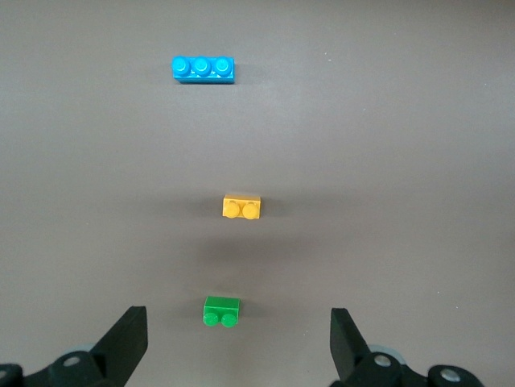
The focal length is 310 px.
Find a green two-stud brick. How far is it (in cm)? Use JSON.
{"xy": [220, 310], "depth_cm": 56.5}
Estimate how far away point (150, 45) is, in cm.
50.7
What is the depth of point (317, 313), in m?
0.610
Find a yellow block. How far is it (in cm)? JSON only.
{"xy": [238, 205], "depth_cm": 52.4}
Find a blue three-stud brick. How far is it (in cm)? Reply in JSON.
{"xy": [188, 68], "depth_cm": 47.9}
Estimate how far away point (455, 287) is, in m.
0.607
